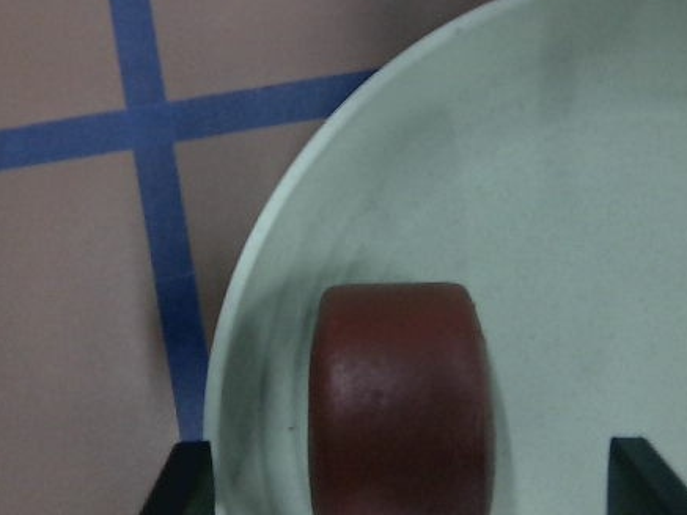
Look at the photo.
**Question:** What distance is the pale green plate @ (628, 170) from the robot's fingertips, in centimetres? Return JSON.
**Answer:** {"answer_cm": 8.5}

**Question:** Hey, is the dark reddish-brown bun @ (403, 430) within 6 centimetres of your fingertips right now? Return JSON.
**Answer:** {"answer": true}

